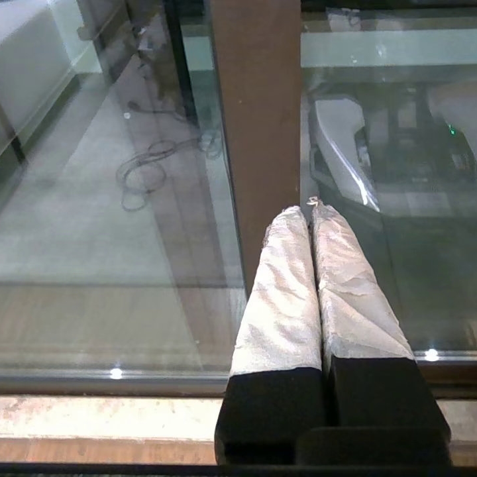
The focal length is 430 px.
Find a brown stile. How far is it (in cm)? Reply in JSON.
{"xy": [254, 120], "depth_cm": 44.6}
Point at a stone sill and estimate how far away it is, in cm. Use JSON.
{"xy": [43, 418], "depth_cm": 93.0}
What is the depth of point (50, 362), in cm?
97.1
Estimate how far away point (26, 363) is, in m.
0.976
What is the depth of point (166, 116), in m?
0.487
